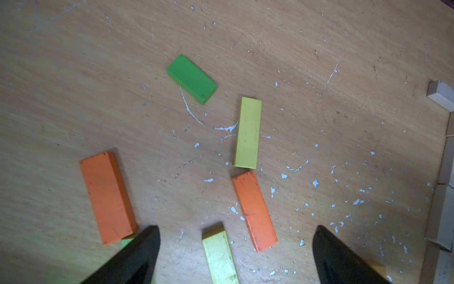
[INFO] fingertip plane to the orange plank @ (254, 210): 7.8 cm
[INFO] the orange plank @ (254, 210) lateral offset: right 2.7 cm
